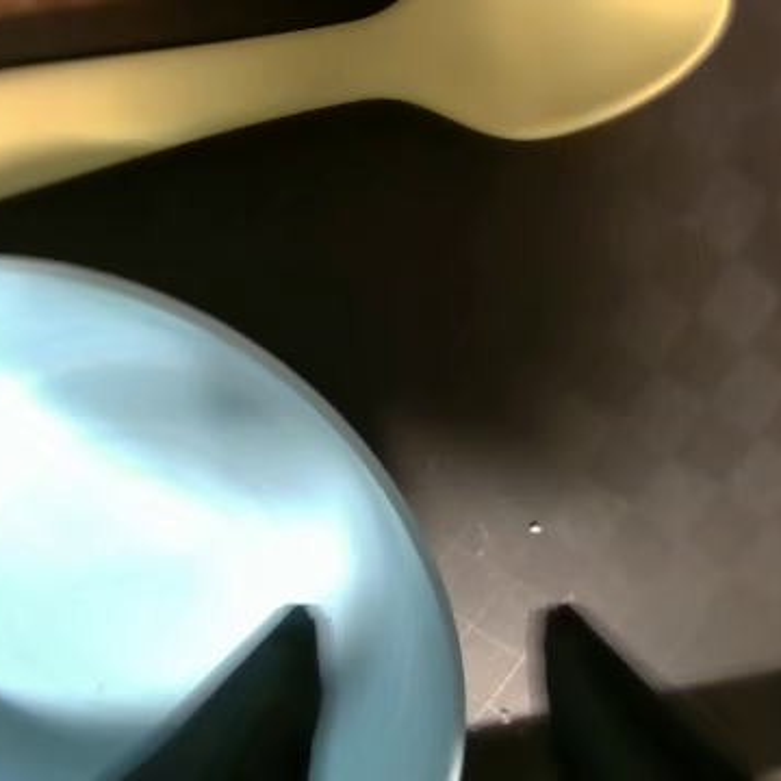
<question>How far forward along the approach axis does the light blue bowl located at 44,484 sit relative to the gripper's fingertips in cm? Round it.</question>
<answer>4</answer>
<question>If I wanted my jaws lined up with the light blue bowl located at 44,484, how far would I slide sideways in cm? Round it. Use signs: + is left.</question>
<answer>+7</answer>
